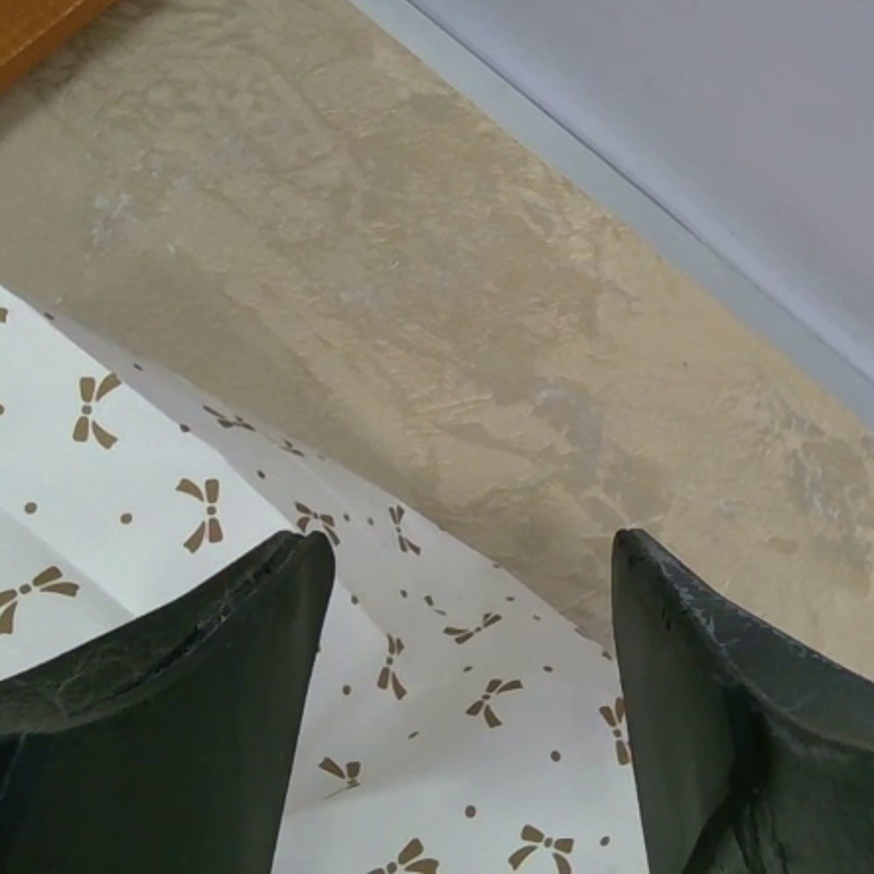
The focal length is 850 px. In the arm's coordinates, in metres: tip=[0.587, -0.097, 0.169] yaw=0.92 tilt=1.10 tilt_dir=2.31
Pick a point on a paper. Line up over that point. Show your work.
Paper: pixel (10, 484)
Going straight down, the gripper lands at: (365, 566)
Error right in the picture ≈ -0.086 m
Error up in the picture ≈ 0.016 m
Picture right, in the arm's axes = (cos(yaw), sin(yaw)) = (cos(0.92), sin(0.92)) = (0.606, 0.796)
Picture up, in the arm's axes = (-sin(yaw), cos(yaw)) = (-0.796, 0.606)
Move = error right · picture right + error up · picture up = -0.086 · (0.606, 0.796) + 0.016 · (-0.796, 0.606) = (-0.065, -0.059) m
Target = tip + move = (0.587, -0.097) + (-0.065, -0.059) = (0.522, -0.156) m
Length of the move = √((-0.065)² + (-0.059)²) = 0.088 m
Lined up to begin with (within 0.02 m)? 0.088 ≥ 0.02, so no
